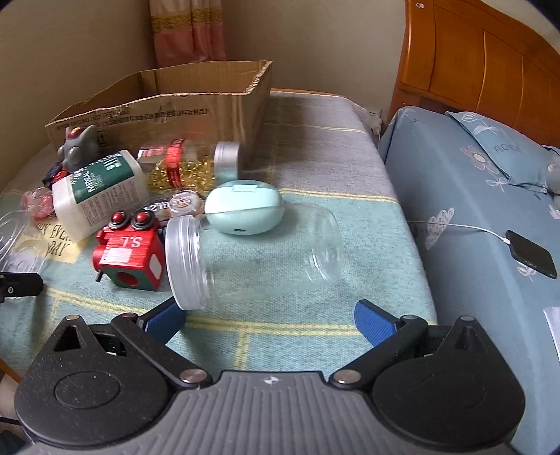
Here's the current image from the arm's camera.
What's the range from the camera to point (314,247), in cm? 18.6 cm
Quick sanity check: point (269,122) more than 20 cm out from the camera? yes
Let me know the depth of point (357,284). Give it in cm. 16.5 cm
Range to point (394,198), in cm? 22.8 cm
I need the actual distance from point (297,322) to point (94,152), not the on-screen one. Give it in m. 0.231 m
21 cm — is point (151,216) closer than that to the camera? yes
